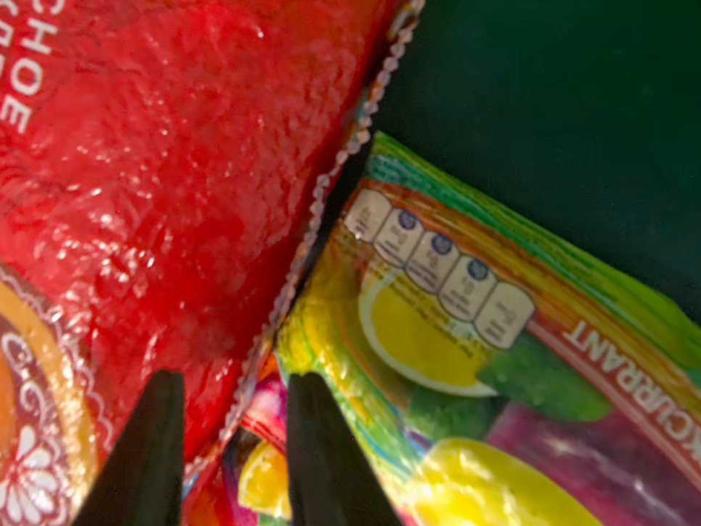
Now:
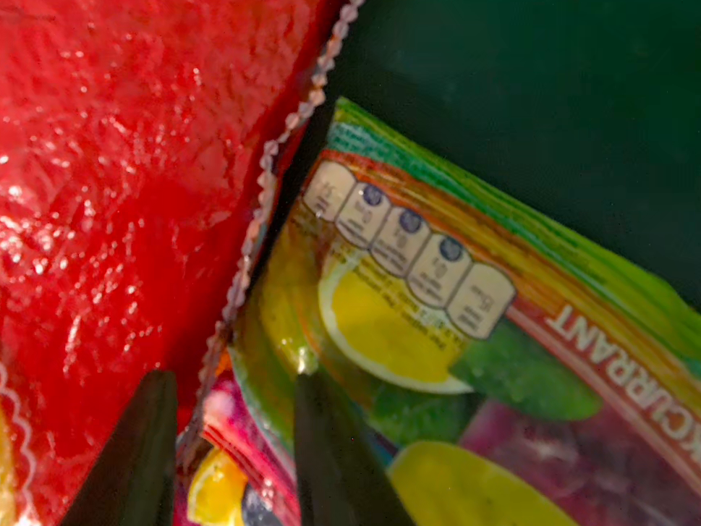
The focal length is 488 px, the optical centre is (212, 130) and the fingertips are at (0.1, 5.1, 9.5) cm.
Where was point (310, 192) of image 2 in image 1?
[350, 216]
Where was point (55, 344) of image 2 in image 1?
[135, 356]
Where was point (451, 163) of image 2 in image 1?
[478, 191]
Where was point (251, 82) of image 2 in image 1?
[305, 123]
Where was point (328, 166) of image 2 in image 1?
[367, 194]
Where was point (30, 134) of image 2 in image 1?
[119, 171]
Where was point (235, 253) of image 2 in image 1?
[285, 270]
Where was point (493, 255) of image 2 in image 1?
[515, 275]
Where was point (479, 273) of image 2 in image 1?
[503, 291]
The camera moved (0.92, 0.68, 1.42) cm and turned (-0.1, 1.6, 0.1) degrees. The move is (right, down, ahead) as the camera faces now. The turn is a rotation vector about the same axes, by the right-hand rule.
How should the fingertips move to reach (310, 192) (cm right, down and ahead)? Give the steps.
Same point in image 1: (350, 216)
Lens distortion: small
Without the rotation = (350, 216) rotated by (0.1, -1.6, -0.1) degrees = (336, 214)
Disparity in x = 336 − 310 = 26 px
Pixels from centre = 336 − 212 = 124 px
Depth = (focal length × move right − pixels from centre × move ahead) ÷ disparity = (488 × 0.92 − 124 × 1.42) ÷ 26 = (448.96 − 176.08) ÷ 26 = 272.88 ÷ 26 = 10.5 cm
Right of the camera = (x − centre x) × depth ÷ focal length = (310 − 212) × 10.5 ÷ 488 = 2.1 cm
Down from the camera = (y − centre y) × depth ÷ focal length = (192 − 130) × 10.5 ÷ 488 = 1.3 cm
Offset = (right, down, depth) − fingertips = (2.1, 1.3, 10.5) − (0.1, 5.1, 9.5) = (2.0, -3.8, 1.0) cm
If I closed now, would that point be between the fingertips? no
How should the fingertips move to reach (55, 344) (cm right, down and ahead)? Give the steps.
Same point in image 1: (135, 356)
Lens distortion: small
Without the rotation = (135, 356) rotated by (0.1, -1.6, -0.1) degrees = (121, 356)
Disparity in x = 121 − 55 = 66 px
Pixels from centre = 121 − 212 = -91 px
Depth = (focal length × move right − pixels from centre × move ahead) ÷ disparity = (488 × 0.92 − (-91) × 1.42) ÷ 66 = (448.96 − (-129.22)) ÷ 66 = 578.18 ÷ 66 = 8.8 cm
Right of the camera ≈ -2.8 cm
Down from the camera ≈ 3.6 cm
Offset = (right, down, depth) − fingertips = (-2.8, 3.6, 8.8) − (0.1, 5.1, 9.5) = (-2.9, -1.5, -0.7) cm
If I closed now, would that point be between the fingertips? maybe
